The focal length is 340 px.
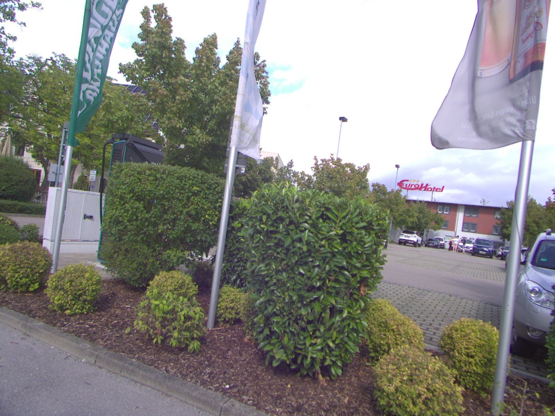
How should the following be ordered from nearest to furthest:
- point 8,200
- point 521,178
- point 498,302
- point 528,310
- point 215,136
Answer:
point 521,178
point 528,310
point 498,302
point 215,136
point 8,200

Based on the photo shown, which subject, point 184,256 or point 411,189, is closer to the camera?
point 184,256

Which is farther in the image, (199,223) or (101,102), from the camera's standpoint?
(101,102)

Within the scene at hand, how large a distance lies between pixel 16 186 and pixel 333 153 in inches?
627

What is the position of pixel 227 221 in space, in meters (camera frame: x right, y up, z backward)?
(-0.61, -0.16, -4.15)

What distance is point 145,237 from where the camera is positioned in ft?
14.9

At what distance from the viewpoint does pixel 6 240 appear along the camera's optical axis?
4851 millimetres

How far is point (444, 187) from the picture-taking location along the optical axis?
224ft

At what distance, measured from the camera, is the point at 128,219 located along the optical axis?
4.44 meters

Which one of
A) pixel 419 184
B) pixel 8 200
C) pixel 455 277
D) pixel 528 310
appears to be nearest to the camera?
pixel 528 310

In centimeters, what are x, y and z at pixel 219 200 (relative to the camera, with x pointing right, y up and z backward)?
(-77, 10, -456)

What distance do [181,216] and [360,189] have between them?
72.1 ft

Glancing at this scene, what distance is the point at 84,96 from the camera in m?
5.83

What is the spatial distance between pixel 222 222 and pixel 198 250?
0.54 meters

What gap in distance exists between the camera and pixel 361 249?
2535mm

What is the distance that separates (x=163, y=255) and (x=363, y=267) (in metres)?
3.18

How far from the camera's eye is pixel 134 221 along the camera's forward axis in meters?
4.71

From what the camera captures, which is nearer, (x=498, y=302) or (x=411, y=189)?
(x=498, y=302)

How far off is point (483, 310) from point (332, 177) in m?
14.2

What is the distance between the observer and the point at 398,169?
3719 cm

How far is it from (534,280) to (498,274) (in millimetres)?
14035

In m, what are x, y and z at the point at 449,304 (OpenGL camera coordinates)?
(3.71, -2.01, -7.33)

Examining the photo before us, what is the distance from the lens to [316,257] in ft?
8.24
